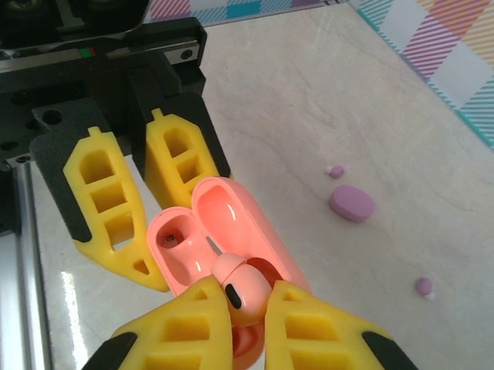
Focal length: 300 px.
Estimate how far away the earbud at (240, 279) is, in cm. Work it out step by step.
Real size ≈ 2.0 cm
Opposite edges: (230, 253), (257, 320)
Size in the image = √((257 − 230)² + (320 − 253)²) = 72 px
Distance = focal length × real size ÷ size in the image = 300 × 2.0 ÷ 72 = 8.3 cm
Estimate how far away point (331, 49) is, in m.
0.62
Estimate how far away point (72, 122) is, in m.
0.10
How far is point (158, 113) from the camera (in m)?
0.11
